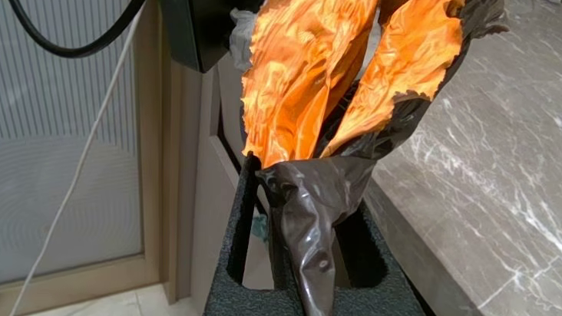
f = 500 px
(1) From the camera, how far is the point at x=530, y=185 in millimetres? No need to be exact.
Solution: 379 mm
(2) the point at x=196, y=171 further than 470 mm from cam
(yes/no)
Solution: yes
(3) Out of the point at x=336, y=57 and the point at x=193, y=15, which is closer in?
Solution: the point at x=336, y=57
(4) Looking at this photo, is the point at x=29, y=219 farther from the camera than the point at x=315, y=38? (yes/no)
Solution: yes
(5) How far does the camera sit from the point at x=167, y=180 in millimetres? No need to be exact.
Solution: 1006 mm
(6) Between the point at x=167, y=180 and the point at x=29, y=219, what's the distance in millimetres? No need to be exact.
Solution: 297 mm
